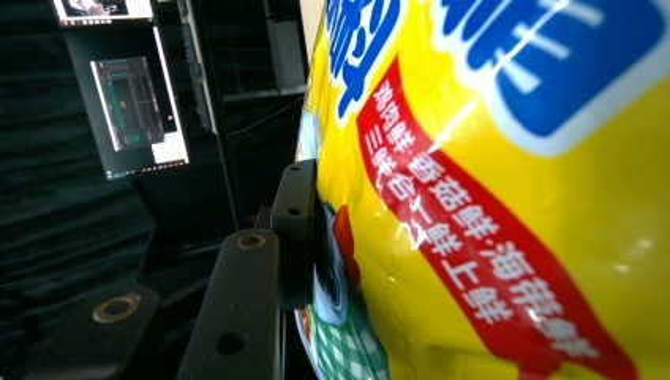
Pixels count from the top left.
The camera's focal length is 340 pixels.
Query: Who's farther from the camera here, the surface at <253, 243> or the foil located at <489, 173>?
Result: The surface at <253, 243>.
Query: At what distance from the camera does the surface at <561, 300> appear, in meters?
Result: About 0.045 m.
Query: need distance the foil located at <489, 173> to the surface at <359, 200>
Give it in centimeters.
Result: About 2.9 cm.
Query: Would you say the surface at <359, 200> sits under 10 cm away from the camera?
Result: Yep.
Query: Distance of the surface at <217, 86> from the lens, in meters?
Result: About 1.188 m.
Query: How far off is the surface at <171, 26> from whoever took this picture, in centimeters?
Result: About 169.6 cm.
